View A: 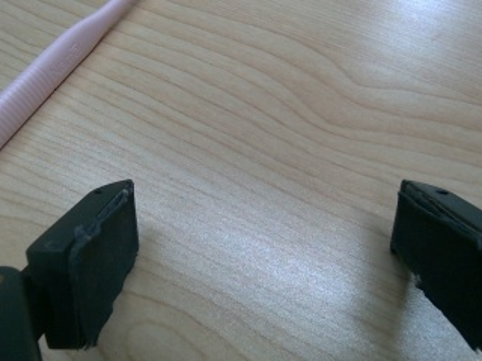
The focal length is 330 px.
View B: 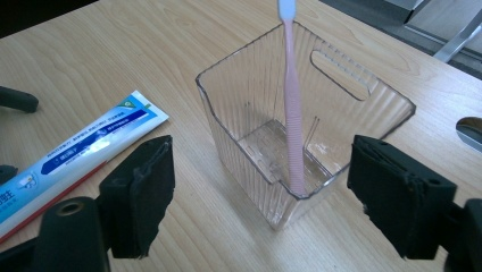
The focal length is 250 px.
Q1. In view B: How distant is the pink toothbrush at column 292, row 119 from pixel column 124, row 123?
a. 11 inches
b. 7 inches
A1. b.

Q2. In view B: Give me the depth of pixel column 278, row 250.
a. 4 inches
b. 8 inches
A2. b.

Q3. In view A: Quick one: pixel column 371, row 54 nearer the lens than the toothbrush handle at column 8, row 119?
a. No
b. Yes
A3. a.

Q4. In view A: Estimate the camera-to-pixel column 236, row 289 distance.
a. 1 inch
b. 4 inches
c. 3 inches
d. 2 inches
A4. b.

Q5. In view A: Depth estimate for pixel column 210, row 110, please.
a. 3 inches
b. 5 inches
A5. b.

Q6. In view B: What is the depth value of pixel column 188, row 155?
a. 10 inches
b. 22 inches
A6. a.

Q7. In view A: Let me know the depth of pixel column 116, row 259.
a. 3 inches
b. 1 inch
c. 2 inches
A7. a.

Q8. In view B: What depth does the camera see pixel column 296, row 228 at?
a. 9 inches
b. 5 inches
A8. a.

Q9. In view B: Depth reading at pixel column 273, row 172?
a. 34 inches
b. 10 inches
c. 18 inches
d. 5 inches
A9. b.

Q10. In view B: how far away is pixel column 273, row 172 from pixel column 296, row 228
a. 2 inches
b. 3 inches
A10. a.

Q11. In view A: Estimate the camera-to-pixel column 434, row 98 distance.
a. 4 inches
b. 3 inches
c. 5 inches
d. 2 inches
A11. c.

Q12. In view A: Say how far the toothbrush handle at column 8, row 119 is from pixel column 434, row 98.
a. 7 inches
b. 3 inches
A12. a.

